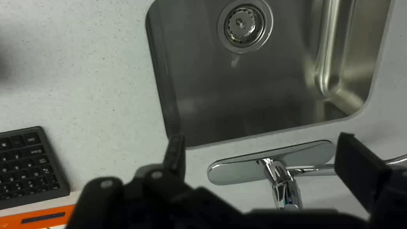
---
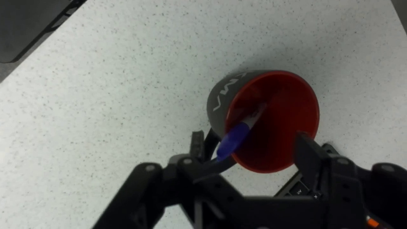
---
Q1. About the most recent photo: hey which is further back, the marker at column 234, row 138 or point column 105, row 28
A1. point column 105, row 28

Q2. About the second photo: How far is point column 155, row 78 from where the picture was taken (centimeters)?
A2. Close to 24.7 cm.

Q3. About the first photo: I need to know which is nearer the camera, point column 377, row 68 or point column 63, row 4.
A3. Point column 63, row 4 is the nearer one.

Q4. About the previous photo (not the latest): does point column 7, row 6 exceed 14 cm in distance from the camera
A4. yes

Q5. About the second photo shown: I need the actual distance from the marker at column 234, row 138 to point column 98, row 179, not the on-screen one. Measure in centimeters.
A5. Roughly 16.8 cm.

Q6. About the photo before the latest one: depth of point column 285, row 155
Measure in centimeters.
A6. Its depth is about 55.0 cm.

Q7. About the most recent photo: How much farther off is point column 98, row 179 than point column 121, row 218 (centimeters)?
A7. About 17.1 cm further away.

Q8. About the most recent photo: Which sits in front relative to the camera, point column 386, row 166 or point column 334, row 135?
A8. Point column 386, row 166 is closest.

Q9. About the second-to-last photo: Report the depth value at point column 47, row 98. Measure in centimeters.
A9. I'd estimate 42.0 cm.

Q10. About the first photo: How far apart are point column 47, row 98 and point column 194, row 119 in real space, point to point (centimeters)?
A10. 23.3 cm

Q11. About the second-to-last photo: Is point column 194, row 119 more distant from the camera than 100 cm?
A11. no

